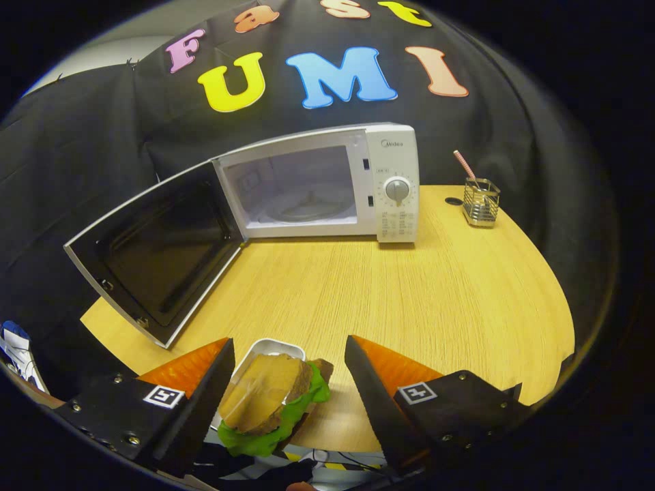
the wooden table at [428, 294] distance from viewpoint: 12.2 in
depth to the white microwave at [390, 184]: 13.4 in
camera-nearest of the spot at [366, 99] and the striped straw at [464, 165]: the striped straw at [464, 165]
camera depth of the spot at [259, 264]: 17.1 in
